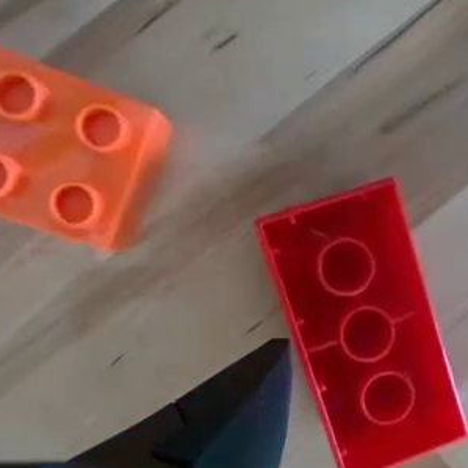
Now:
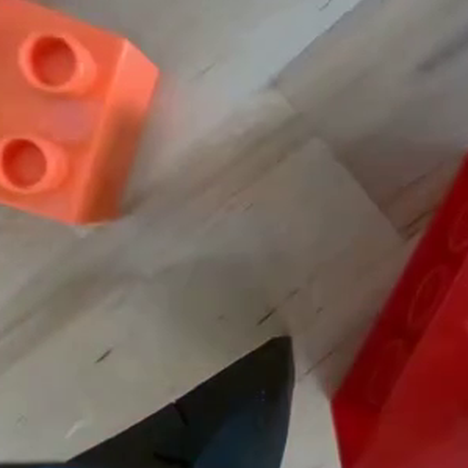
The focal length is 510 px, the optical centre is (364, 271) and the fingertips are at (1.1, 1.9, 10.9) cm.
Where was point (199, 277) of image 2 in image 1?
[199, 293]
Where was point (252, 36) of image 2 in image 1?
[247, 102]
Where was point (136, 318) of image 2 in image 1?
[145, 328]
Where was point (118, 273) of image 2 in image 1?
[132, 289]
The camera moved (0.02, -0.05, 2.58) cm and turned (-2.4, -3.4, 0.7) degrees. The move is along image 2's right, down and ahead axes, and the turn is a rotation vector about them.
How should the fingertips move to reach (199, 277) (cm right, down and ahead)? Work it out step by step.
In image 1: (199, 293)
Lens distortion: small
Without the rotation = (199, 293) rotated by (2.4, 3.4, -0.7) degrees = (232, 273)
Disparity in x = 232 − 199 = 33 px
Pixels from centre = 232 − 364 = -132 px
Depth = (focal length × move right − pixels from centre × move ahead) ÷ disparity = (510 × 0.02 − (-132) × 2.58) ÷ 33 = (10.2 − (-340.56)) ÷ 33 = 350.76 ÷ 33 = 10.6 cm
Right of the camera = (x − centre x) × depth ÷ focal length = (199 − 364) × 10.6 ÷ 510 = -3.4 cm
Down from the camera = (y − centre y) × depth ÷ focal length = (277 − 271) × 10.6 ÷ 510 = 0.1 cm
Offset = (right, down, depth) − fingertips = (-3.4, 0.1, 10.6) − (1.1, 1.9, 10.9) = (-4.5, -1.8, -0.3) cm
Between the fingers? maybe
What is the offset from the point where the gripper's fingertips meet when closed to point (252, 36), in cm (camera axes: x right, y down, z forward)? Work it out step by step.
In image 1: (247, 102)
Lens distortion: small
Without the rotation = (247, 102) rotated by (2.4, 3.4, -0.7) degrees = (275, 81)
Disparity in y = 81 − 36 = 45 px
Pixels from centre = 81 − 271 = -190 px
Depth = (focal length × move down − pixels from centre × move ahead) ÷ disparity = (510 × (-0.05) − (-190) × 2.58) ÷ 45 = (-25.5 − (-490.2)) ÷ 45 = 464.7 ÷ 45 = 10.3 cm
Right of the camera = (x − centre x) × depth ÷ focal length = (252 − 364) × 10.3 ÷ 510 = -2.3 cm
Down from the camera = (y − centre y) × depth ÷ focal length = (36 − 271) × 10.3 ÷ 510 = -4.7 cm
Offset = (right, down, depth) − fingertips = (-2.3, -4.7, 10.3) − (1.1, 1.9, 10.9) = (-3.4, -6.6, -0.6) cm
Between the fingers? no
